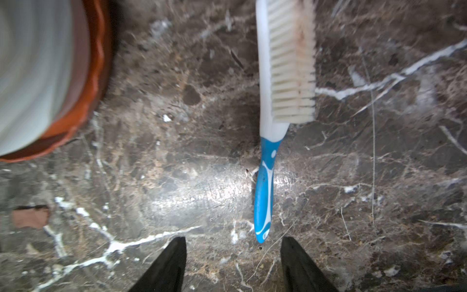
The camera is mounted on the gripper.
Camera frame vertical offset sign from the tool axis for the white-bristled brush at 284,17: Up.
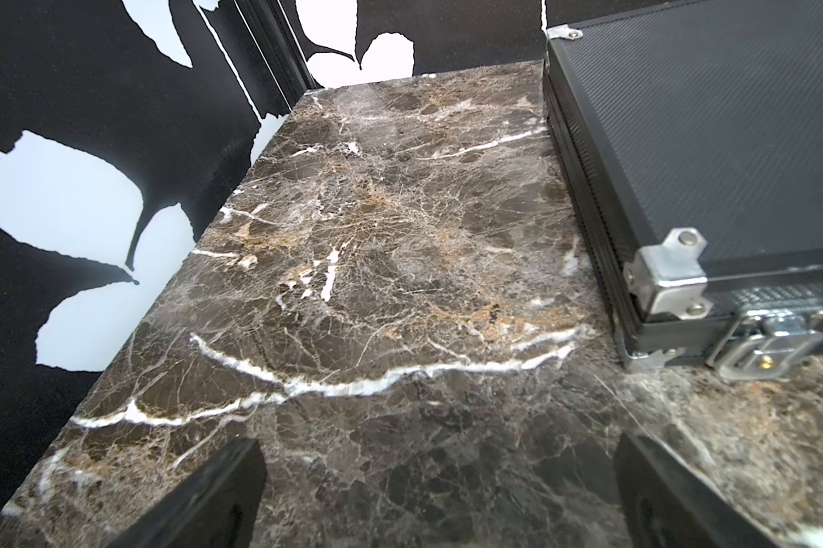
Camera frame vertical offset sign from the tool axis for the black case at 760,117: Up.
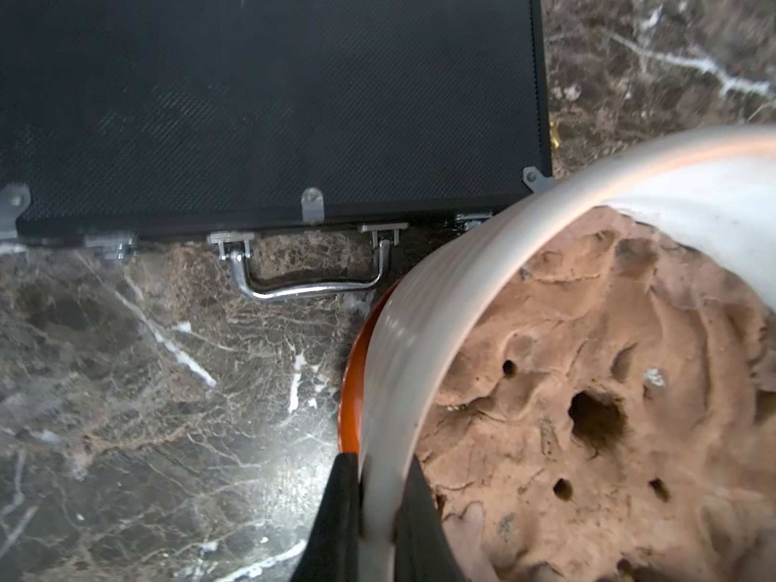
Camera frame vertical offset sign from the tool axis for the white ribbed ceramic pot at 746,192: Up.
